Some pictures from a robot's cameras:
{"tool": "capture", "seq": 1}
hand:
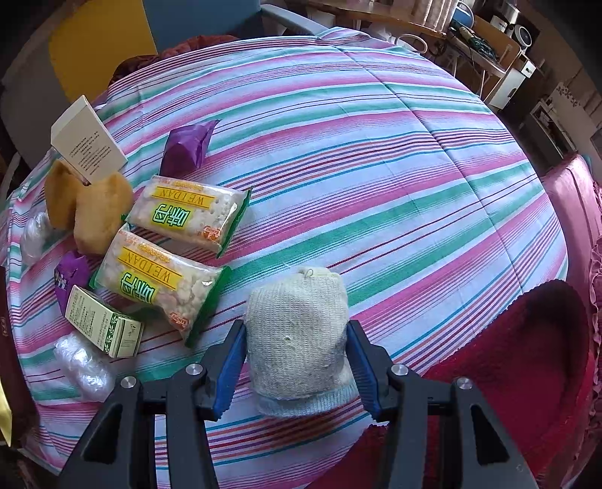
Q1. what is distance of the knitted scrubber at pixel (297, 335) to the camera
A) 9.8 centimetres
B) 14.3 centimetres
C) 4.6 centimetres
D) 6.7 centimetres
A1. A

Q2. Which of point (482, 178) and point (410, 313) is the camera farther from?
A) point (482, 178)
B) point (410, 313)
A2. A

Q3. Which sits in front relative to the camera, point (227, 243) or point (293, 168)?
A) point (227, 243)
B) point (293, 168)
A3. A

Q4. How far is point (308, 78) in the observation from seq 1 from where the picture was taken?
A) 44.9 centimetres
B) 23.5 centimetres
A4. B

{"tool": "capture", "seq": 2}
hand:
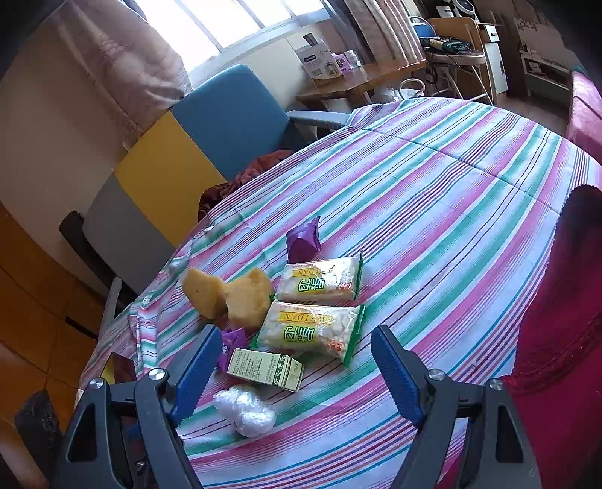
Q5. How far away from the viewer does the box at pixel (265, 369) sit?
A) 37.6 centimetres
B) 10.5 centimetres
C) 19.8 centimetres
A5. C

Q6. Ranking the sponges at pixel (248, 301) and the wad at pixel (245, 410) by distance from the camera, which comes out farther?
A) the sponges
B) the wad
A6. A

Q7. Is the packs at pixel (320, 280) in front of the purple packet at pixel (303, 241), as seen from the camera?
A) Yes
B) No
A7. A

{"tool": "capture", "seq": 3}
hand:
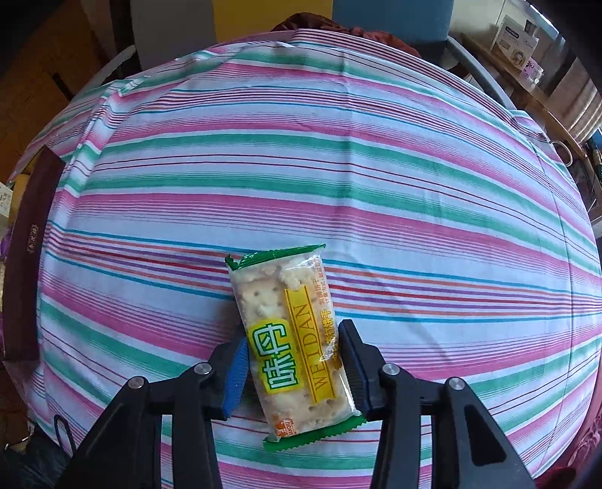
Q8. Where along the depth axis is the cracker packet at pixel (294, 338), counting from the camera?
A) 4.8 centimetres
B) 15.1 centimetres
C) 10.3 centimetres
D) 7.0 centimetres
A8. C

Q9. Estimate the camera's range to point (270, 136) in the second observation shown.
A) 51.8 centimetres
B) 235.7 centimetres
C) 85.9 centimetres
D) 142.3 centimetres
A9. C

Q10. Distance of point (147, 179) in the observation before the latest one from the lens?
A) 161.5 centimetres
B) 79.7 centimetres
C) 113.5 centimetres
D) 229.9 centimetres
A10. B

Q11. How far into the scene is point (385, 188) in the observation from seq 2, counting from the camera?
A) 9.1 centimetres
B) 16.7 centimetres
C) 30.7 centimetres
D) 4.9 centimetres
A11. C

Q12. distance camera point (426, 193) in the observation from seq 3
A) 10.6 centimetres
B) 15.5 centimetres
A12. B

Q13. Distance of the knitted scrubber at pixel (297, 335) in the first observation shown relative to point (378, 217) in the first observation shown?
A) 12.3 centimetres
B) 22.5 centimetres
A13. A

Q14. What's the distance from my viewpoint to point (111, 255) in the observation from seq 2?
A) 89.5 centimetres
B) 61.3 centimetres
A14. A

